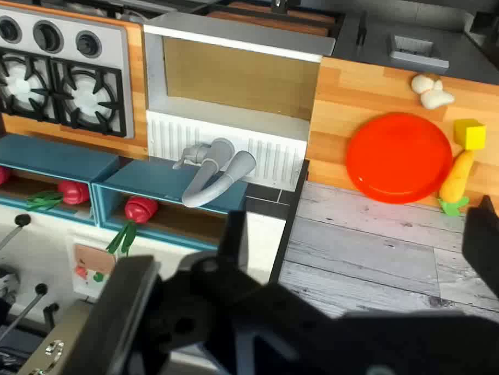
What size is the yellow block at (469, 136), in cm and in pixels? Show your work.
True size ≈ 5.1 cm
Edge pixels: (469, 119), (469, 149)
Apparent size = 149 - 119 = 30 px
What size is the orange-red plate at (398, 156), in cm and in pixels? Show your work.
True size ≈ 18.5 cm
Edge pixels: (346, 158), (451, 158)
Apparent size = 451 - 346 = 105 px
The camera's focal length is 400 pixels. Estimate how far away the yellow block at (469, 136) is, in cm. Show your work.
Distance from the camera = focal length * true size / apparent size = 400 * 5.1 / 30 = 68.0 cm
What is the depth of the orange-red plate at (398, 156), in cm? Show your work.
Distance from the camera = focal length * true size / apparent size = 400 * 18.5 / 105 = 70.5 cm
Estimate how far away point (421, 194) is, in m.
0.751
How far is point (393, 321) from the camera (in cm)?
9.6
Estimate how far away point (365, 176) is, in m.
0.765
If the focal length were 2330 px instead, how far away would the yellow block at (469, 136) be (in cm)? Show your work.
Distance from the camera = focal length * true size / apparent size = 2330 * 5.1 / 30 = 396.1 cm
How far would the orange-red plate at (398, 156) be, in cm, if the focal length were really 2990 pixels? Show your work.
Distance from the camera = focal length * true size / apparent size = 2990 * 18.5 / 105 = 526.8 cm
